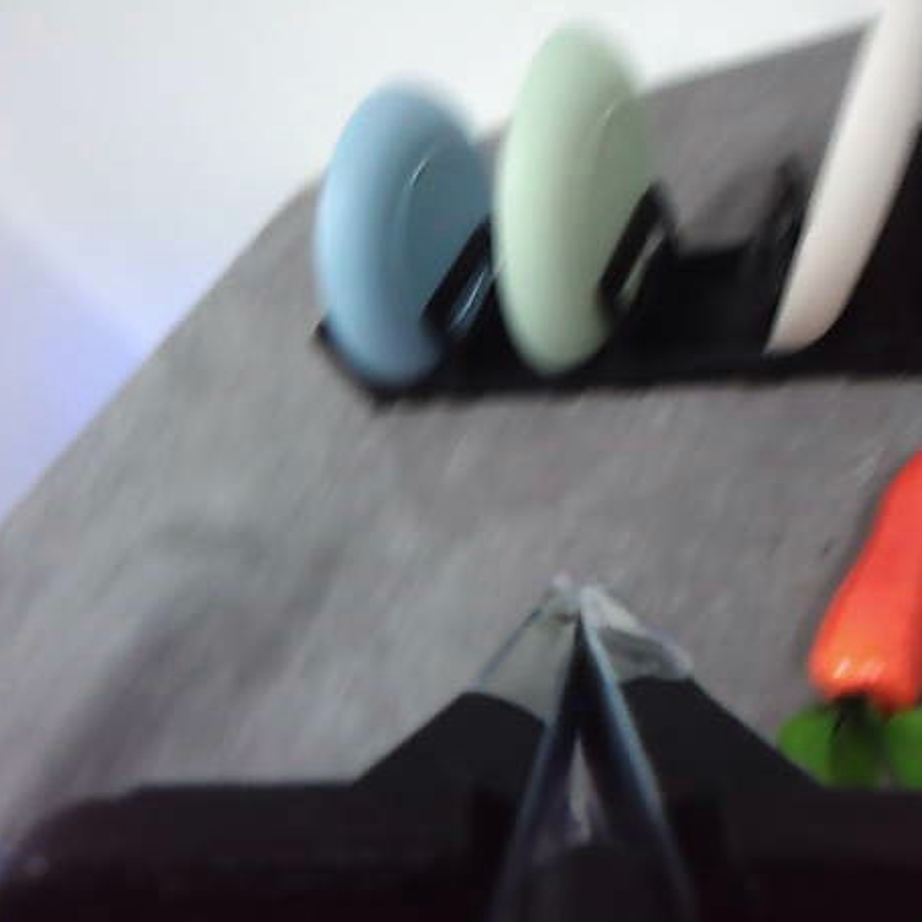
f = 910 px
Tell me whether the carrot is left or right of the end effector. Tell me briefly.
Right, judging by the image.
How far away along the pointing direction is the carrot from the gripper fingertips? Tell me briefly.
Something like 18 centimeters.
